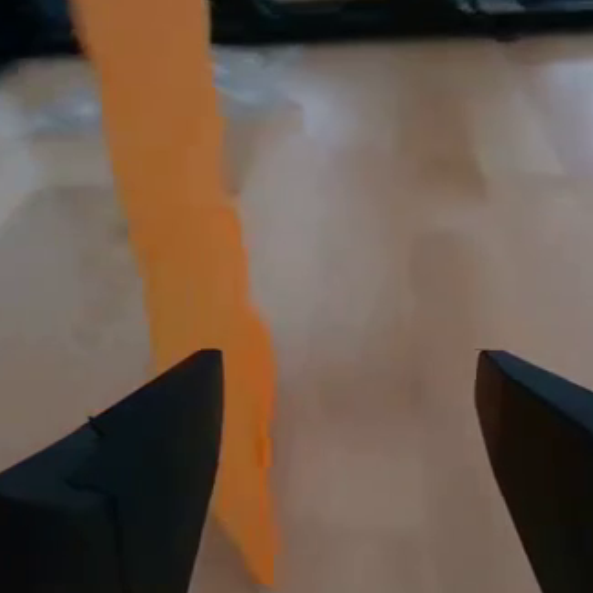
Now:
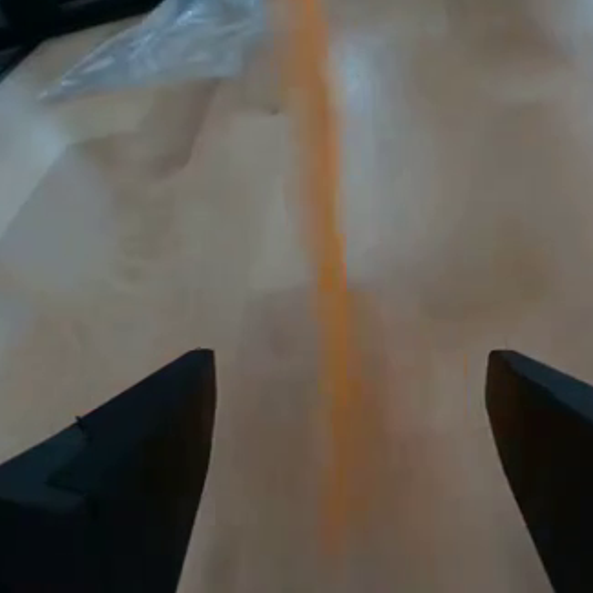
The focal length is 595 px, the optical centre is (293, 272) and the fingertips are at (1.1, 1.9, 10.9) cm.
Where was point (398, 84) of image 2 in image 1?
[338, 188]
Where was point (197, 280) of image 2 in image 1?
[145, 353]
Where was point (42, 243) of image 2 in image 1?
[8, 286]
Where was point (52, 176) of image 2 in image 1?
[25, 213]
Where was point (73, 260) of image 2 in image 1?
[36, 310]
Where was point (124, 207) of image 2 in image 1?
[88, 266]
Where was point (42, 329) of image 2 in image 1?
[5, 372]
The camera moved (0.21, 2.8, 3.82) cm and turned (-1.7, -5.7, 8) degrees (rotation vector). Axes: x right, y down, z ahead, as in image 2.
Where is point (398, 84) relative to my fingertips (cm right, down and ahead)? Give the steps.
In image 1: (338, 188)
Lens distortion: small
Corrected for the turn = (338, 188) rotated by (1.7, 5.7, -8) degrees = (385, 159)
Parallax in y = 159 − 84 = 75 px
Pixels from centre = 159 − 272 = -113 px
Depth = (focal length × move down − pixels from centre × move ahead) / parallax = (595 × 2.8 − (-113) × 3.82) / 75 = (1666 − (-431.66)) / 75 = 2097.66 / 75 = 28.0 cm
Right of the camera = (x − centre x) × depth / focal length = (398 − 293) × 28.0 / 595 = 4.9 cm
Down from the camera = (y − centre y) × depth / focal length = (84 − 272) × 28.0 / 595 = -8.8 cm
Offset = (right, down, depth) − fingertips = (4.9, -8.8, 28.0) − (1.1, 1.9, 10.9) = (3.8, -10.7, 17.1) cm
Would the fingertips close on that exact spot? no
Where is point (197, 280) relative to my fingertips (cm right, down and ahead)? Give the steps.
In image 1: (145, 353)
Lens distortion: small
Corrected for the turn = (145, 353) rotated by (1.7, 5.7, -8) degrees = (218, 349)
Parallax in y = 349 − 280 = 69 px
Pixels from centre = 349 − 272 = 77 px
Depth = (focal length × move down − pixels from centre × move ahead) / parallax = (595 × 2.8 − 77 × 3.82) / 69 = (1666 − 294.14) / 69 = 1371.86 / 69 = 19.9 cm
Right of the camera = (x − centre x) × depth / focal length = (197 − 293) × 19.9 / 595 = -3.2 cm
Down from the camera = (y − centre y) × depth / focal length = (280 − 272) × 19.9 / 595 = 0.3 cm
Offset = (right, down, depth) − fingertips = (-3.2, 0.3, 19.9) − (1.1, 1.9, 10.9) = (-4.3, -1.6, 9.0) cm
Would the fingertips close on that exact spot? no
